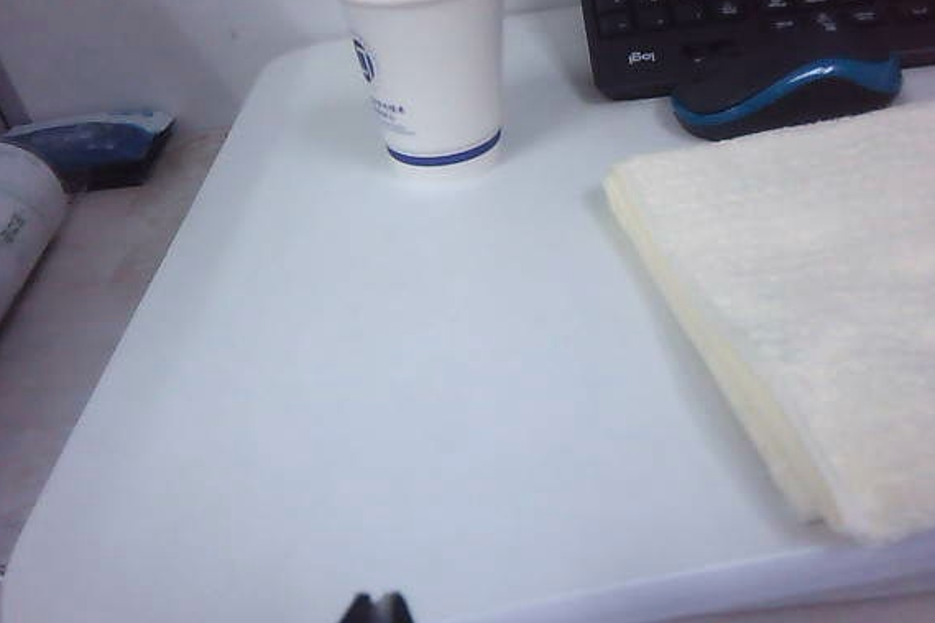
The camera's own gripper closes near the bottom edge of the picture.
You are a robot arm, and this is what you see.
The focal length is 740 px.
### Operator check: the cloth at pixel 837,309 left or right of TCP?
a: left b: right
b: right

### TCP to the blue mouse at pixel 786,92, side/vertical/depth components?
a: left: 14.8cm, up: 0.6cm, forward: 26.2cm b: right: 14.8cm, up: 0.6cm, forward: 26.2cm
b: right: 14.8cm, up: 0.6cm, forward: 26.2cm

### Would moving the gripper 8cm in its pointing direction leave it still before the cloth at pixel 837,309?
a: Yes b: No
a: Yes

